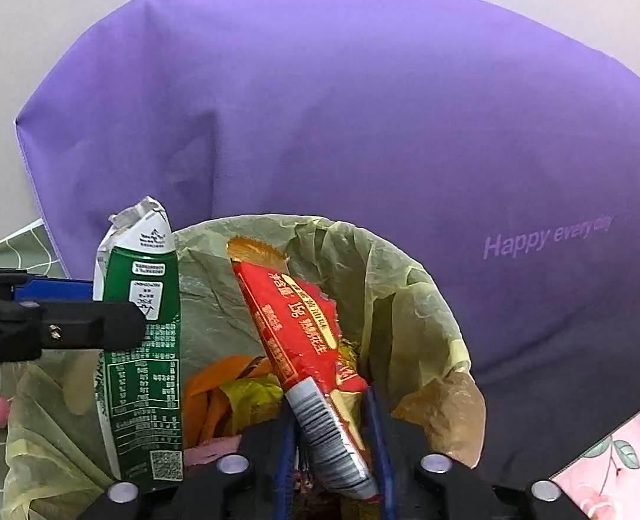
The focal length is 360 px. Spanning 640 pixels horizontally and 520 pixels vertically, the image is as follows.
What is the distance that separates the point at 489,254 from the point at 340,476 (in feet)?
1.059

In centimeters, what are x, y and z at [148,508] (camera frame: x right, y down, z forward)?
(-3.9, 5.3, 6.0)

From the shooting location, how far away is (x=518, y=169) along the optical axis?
314 millimetres

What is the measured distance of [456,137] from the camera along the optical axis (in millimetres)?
279

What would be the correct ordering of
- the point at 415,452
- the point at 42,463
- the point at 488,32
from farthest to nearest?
the point at 488,32 > the point at 42,463 > the point at 415,452

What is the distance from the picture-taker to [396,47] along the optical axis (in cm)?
25.0

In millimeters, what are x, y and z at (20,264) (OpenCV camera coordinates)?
(-338, -8, 309)

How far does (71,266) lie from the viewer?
27.3 centimetres

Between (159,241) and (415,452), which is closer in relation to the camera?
(415,452)

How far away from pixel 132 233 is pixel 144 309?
1.20 inches

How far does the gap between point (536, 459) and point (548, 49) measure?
1.597ft

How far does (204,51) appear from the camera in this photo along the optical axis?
0.749ft

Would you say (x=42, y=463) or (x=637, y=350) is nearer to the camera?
(x=42, y=463)

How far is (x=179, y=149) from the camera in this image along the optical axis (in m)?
0.251

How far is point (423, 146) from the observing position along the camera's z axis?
27.3 centimetres

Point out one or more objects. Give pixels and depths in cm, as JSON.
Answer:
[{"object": "yellow-green lined bin", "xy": [413, 286], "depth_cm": 15.3}, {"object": "red snack wrapper", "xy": [301, 345], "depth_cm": 9.6}]

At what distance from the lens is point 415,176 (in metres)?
0.281

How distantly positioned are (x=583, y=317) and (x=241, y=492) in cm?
60.3
